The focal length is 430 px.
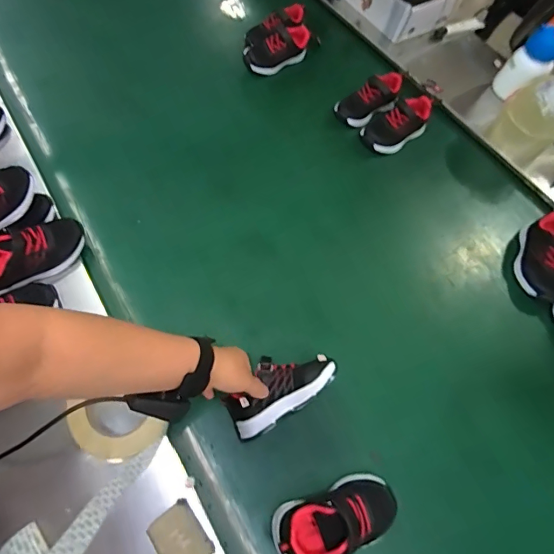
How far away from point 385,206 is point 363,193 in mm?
47

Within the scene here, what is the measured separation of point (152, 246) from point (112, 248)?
66 millimetres

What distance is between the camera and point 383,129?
2.731 feet

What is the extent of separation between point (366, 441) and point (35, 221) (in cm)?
56.0

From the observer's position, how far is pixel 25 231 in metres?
0.58

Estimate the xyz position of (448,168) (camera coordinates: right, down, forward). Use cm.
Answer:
(32.6, -22.0, 87.4)

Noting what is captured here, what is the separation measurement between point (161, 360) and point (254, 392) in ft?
0.54

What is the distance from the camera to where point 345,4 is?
0.99 meters

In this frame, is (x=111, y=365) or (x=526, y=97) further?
(x=526, y=97)

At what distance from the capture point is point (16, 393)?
12.13 inches

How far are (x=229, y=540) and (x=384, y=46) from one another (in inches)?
39.70

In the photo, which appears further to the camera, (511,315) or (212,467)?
(511,315)

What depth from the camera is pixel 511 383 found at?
764mm

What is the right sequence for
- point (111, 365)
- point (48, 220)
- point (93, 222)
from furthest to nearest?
1. point (93, 222)
2. point (48, 220)
3. point (111, 365)

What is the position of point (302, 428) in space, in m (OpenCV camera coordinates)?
(0.026, 0.197, 0.635)

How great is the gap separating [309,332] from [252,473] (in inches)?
7.88

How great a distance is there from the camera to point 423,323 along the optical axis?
751 mm

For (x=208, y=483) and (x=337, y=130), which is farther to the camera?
(x=337, y=130)

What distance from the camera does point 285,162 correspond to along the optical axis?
2.661ft

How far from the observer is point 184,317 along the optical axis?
66.3 centimetres

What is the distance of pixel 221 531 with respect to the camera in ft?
1.91

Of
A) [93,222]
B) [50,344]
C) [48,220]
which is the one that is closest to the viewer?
[50,344]

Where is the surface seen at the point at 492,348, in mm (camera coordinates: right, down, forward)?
(330, 103, 763)
